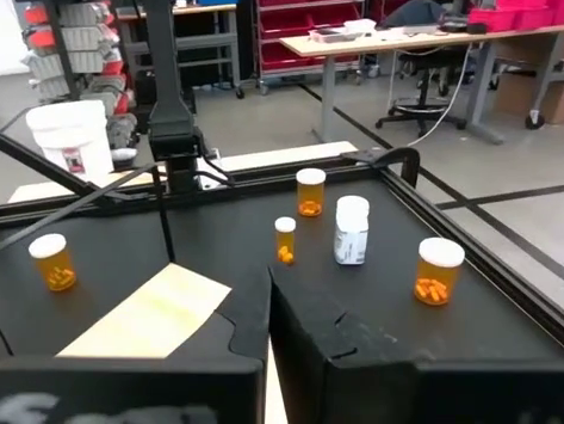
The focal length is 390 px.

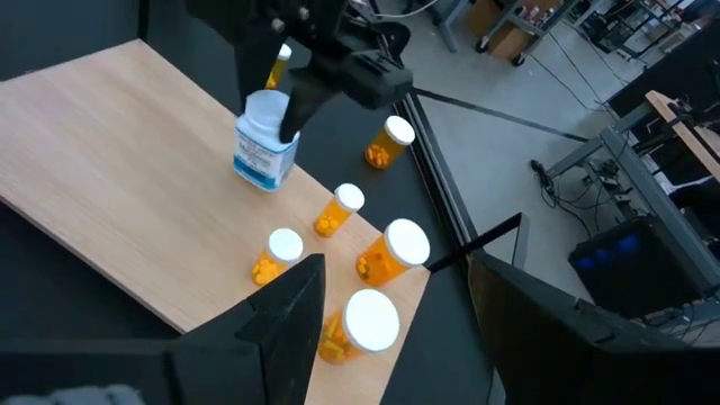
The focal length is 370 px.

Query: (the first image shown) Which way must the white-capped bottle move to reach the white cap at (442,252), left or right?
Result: Right
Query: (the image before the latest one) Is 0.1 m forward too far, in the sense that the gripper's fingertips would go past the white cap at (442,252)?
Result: No
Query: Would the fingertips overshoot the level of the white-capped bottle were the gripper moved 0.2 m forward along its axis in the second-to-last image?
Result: No
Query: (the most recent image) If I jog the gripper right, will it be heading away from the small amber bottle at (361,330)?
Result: Yes
